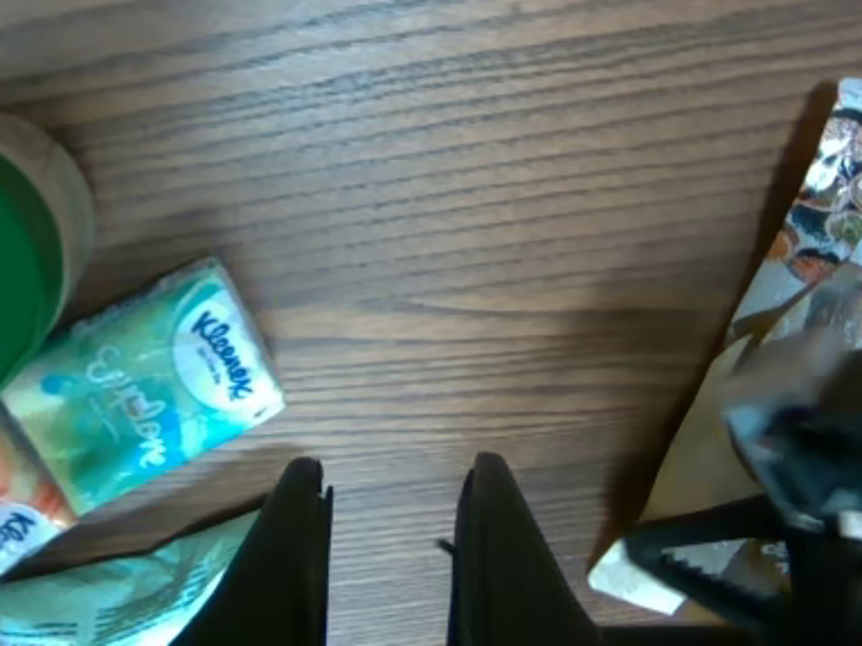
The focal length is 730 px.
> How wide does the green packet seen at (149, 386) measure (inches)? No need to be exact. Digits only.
2
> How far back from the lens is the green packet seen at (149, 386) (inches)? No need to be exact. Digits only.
9
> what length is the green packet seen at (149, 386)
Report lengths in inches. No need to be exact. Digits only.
3
